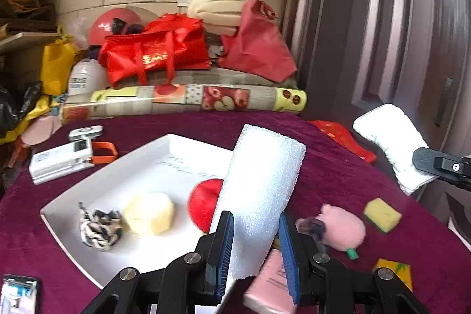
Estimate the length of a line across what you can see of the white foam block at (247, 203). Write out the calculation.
Physical span ≈ 3.7 cm
Edges: (220, 194), (280, 214)
Apparent span = √((280 − 220)² + (214 − 194)²) = 63 px
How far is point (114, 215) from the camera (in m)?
0.224
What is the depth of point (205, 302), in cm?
6.6
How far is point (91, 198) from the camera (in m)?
0.249
